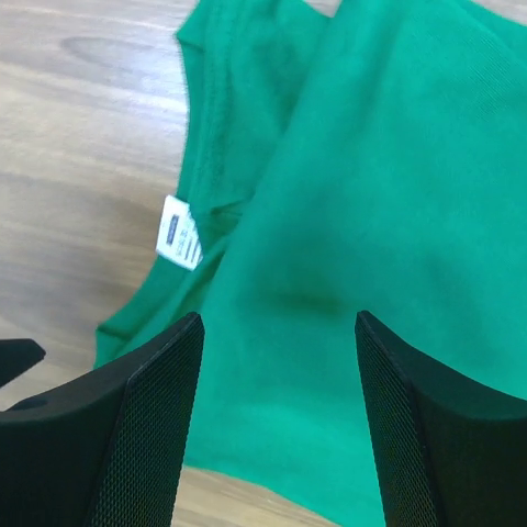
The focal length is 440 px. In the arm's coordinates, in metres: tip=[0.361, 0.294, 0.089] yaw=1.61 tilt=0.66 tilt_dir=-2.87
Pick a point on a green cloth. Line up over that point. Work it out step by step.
Green cloth: pixel (421, 164)
Going straight down, the gripper lands at: (298, 288)
Error right in the image ≈ 0.049 m
Error up in the image ≈ 0.052 m
Image right, in the arm's axes = (cos(yaw), sin(yaw)) = (cos(1.61), sin(1.61)) = (-0.039, 0.999)
Image up, in the arm's axes = (-sin(yaw), cos(yaw)) = (-0.999, -0.039)
Move = error right · image right + error up · image up = 0.049 · (-0.039, 0.999) + 0.052 · (-0.999, -0.039) = (-0.054, 0.047) m
Target = tip + move = (0.361, 0.294) + (-0.054, 0.047) = (0.307, 0.341) m
Distance to move = √((-0.054)² + 0.047²) = 0.072 m
Already lined up (within 0.02 m)? 0.072 ≥ 0.02, so no
